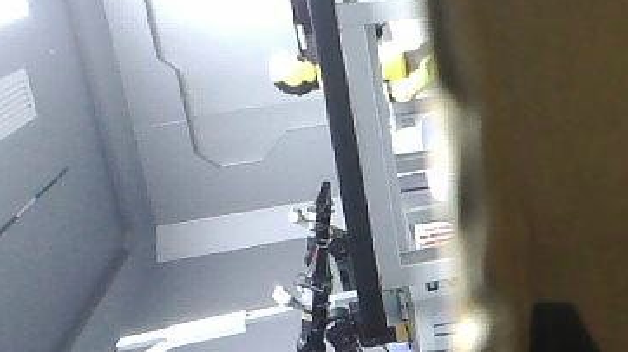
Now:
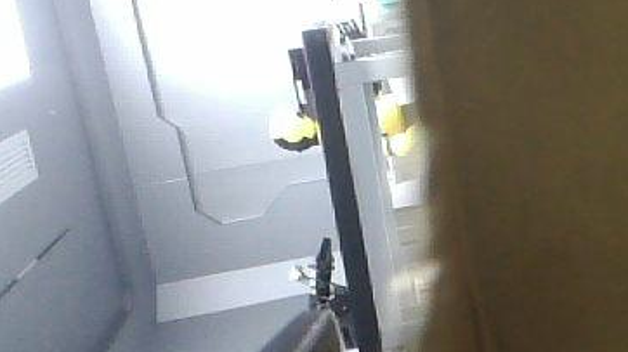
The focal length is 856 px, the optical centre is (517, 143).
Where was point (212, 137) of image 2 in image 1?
[212, 81]
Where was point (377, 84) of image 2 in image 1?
[379, 27]
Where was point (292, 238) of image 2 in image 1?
[291, 182]
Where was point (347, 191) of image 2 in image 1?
[348, 135]
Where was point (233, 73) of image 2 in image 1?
[233, 16]
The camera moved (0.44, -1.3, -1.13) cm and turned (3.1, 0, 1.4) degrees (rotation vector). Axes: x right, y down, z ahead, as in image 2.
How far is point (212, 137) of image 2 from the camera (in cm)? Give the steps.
Match in image 1: (212, 81)
Lens distortion: small
With the camera's turn undone = (212, 81) rotated by (-3.1, 0, -1.4) degrees = (212, 135)
Parallax in y = 135 - 137 = -2 px, too small to triangulate
Depth by eye ≈ 532.0 cm
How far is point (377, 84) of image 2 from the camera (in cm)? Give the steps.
Match in image 1: (379, 27)
Lens distortion: small
With the camera's turn undone = (379, 27) rotated by (-3.1, 0, -1.4) degrees = (378, 77)
Parallax in y = 77 - 84 = -7 px, too small to triangulate
Depth by eye ≈ 202.6 cm
